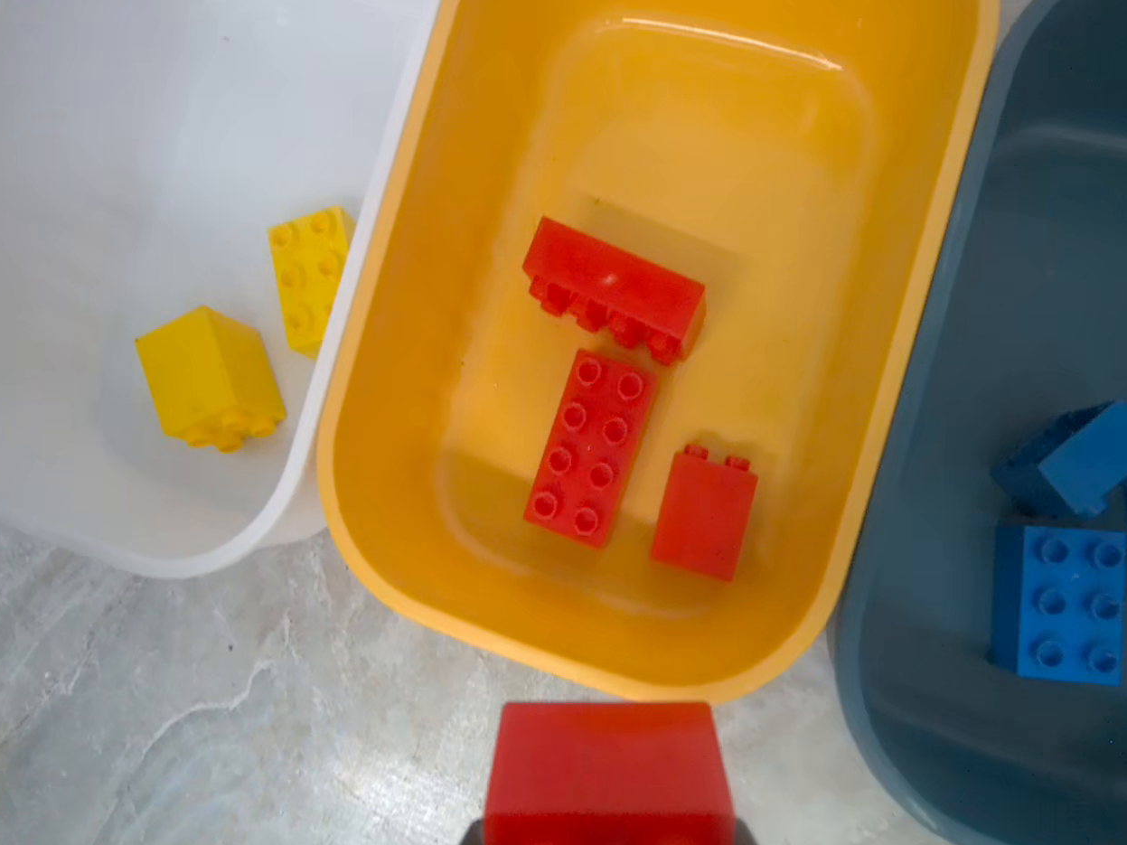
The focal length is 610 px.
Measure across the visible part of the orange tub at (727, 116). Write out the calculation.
Actual size ≈ 16.2 cm
Opposite edges: (382, 207), (906, 358)
Size in pixels = √((906 − 382)² + (358 − 207)²) = 545 px
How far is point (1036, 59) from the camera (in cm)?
19.1
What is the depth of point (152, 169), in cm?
26.9
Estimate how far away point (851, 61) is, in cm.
22.8
